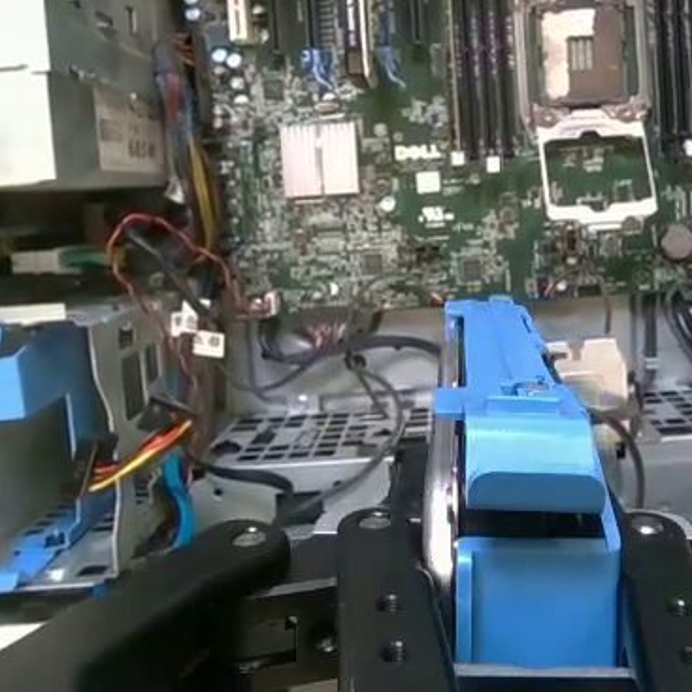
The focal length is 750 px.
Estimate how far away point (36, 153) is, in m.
0.307
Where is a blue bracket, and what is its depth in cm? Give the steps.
Position in the image: (538, 598)
Edges: (462, 490), (603, 478)
Size in the image = √((603 - 462)² + (490 - 478)²) = 142 px
Physical size ≈ 1.9 cm
Depth = focal length · physical size / size in the image = 750 · 1.9 / 142 = 10.0 cm
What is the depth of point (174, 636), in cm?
9.1
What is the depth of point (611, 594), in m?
0.098
